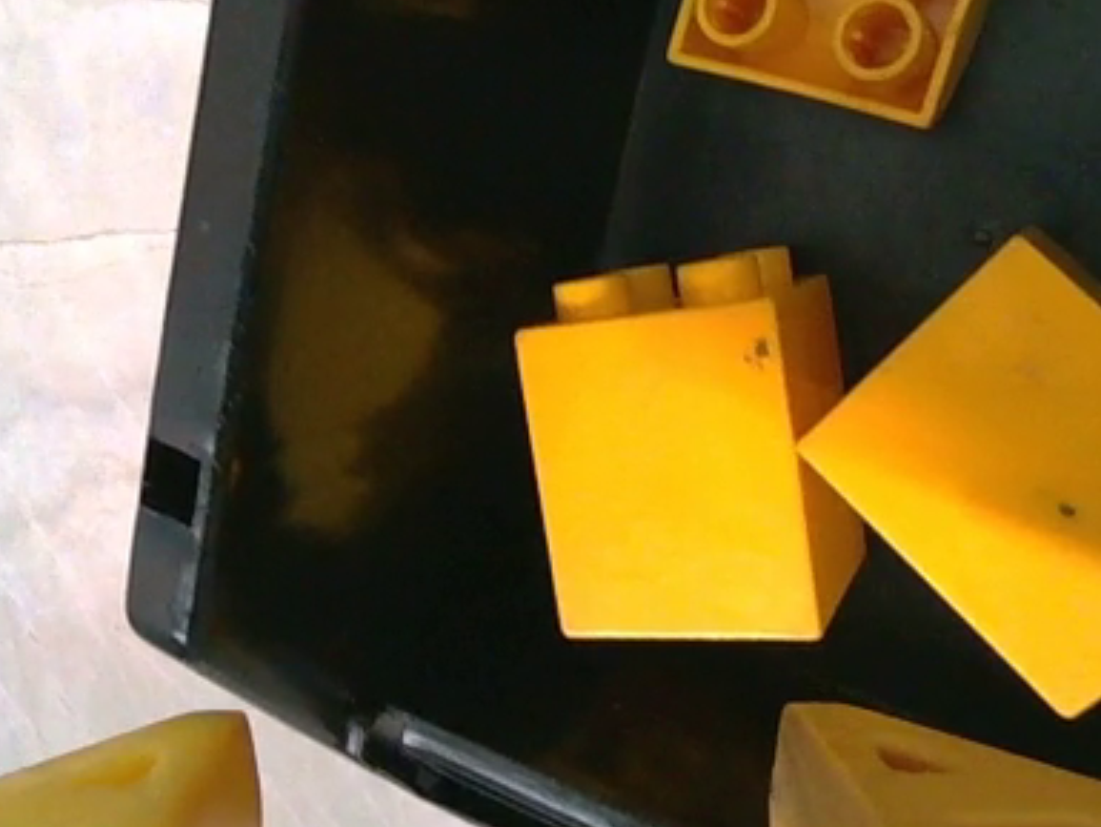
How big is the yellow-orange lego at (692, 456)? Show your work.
Actual size ≈ 4.4 cm
Endpoints: (664, 267), (720, 638)
Size in the image = √((720 - 664)² + (638 - 267)²) = 375 px
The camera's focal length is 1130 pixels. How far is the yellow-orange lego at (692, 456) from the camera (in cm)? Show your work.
Depth = focal length × actual size / size in the image = 1130 × 4.4 / 375 = 13.3 cm
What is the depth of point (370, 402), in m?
0.12
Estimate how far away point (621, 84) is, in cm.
15.2
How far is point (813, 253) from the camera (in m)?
0.15
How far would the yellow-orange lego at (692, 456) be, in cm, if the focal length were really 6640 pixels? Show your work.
Depth = focal length × actual size / size in the image = 6640 × 4.4 / 375 = 77.9 cm
